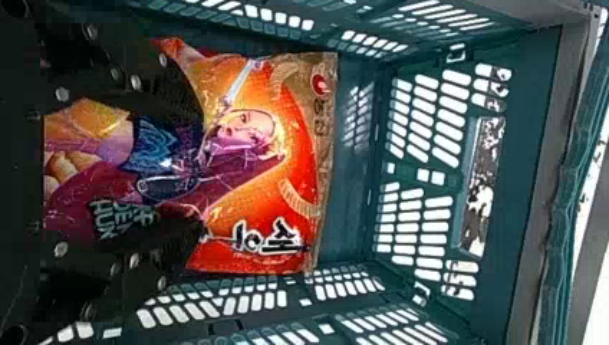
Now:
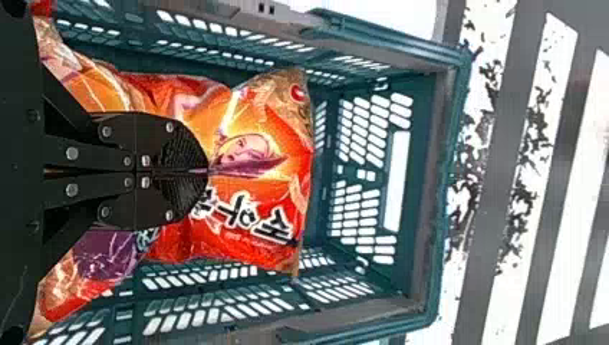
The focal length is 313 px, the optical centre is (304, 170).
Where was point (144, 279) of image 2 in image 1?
[140, 310]
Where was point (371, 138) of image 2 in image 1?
[440, 128]
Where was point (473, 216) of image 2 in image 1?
hidden
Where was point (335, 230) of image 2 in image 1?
[383, 245]
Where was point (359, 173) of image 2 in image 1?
[421, 173]
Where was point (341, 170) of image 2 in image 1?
[392, 169]
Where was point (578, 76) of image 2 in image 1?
out of view
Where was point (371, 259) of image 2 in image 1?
[436, 288]
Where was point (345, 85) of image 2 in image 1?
[401, 59]
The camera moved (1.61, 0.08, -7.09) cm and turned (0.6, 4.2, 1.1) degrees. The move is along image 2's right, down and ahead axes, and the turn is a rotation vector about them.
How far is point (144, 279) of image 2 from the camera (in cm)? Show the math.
In image 1: (140, 310)
Lens distortion: small
With the camera's turn undone = (140, 310) rotated by (-0.6, -4.2, -1.1) degrees = (112, 324)
Disparity in y = 324 - 279 = 45 px
Pixels from centre = 324 - 170 = 154 px
Depth = (focal length · move down - pixels from centre · move ahead) / disparity = (313 · 0.08 - 154 · (-7.09)) / 45 = (25.04 - (-1091.86)) / 45 = 1116.9 / 45 = 24.8 cm
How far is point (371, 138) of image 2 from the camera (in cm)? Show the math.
In image 1: (440, 128)
Lens distortion: small
With the camera's turn undone = (440, 128) rotated by (-0.6, -4.2, -1.1) degrees = (413, 130)
Disparity in x = 413 - 371 = 42 px
Pixels from centre = 413 - 304 = 109 px
Depth = (focal length · move right - pixels from centre · move ahead) / disparity = (313 · 1.61 - 109 · (-7.09)) / 42 = (503.93 - (-772.81)) / 42 = 1276.74 / 42 = 30.4 cm
